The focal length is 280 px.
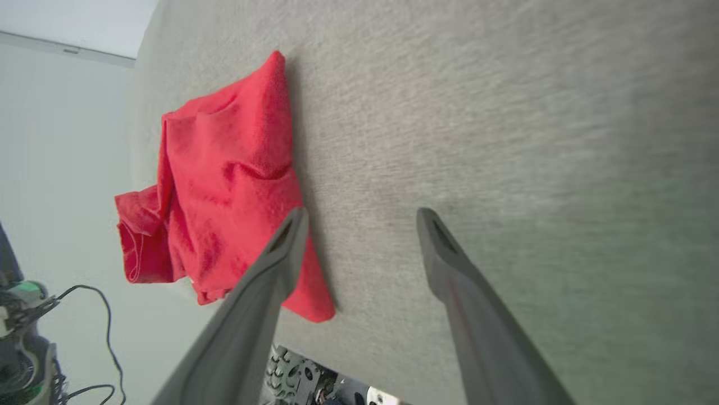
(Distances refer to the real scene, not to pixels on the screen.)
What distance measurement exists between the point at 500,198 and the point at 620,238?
0.115 feet

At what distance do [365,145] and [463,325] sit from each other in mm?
87

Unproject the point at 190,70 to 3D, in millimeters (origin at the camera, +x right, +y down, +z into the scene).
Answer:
(-167, -129, 269)

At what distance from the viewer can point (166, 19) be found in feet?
1.136

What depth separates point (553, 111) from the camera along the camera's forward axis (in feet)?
0.275

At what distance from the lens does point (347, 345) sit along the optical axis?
0.168 m

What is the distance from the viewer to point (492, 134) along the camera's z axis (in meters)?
0.096

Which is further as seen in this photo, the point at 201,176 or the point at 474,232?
the point at 201,176

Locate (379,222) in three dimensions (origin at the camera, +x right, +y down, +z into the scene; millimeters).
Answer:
(11, 11, 133)

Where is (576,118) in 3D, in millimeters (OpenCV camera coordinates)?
(66, -24, 80)

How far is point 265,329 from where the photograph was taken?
68 mm

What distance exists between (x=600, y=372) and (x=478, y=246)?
0.055 metres

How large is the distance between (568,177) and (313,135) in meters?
0.117

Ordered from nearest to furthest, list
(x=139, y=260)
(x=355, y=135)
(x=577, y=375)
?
(x=577, y=375) → (x=355, y=135) → (x=139, y=260)

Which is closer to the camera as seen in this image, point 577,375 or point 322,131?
point 577,375

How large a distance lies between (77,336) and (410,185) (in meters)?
1.111

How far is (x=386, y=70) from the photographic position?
11.8cm

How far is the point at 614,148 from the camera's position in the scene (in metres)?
0.076

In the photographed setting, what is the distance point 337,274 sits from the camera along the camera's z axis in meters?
0.161

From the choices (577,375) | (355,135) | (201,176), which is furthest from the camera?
(201,176)

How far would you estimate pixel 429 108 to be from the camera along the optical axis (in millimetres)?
108

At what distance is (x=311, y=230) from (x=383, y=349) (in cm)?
7.9

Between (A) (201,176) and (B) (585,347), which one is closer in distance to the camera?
(B) (585,347)
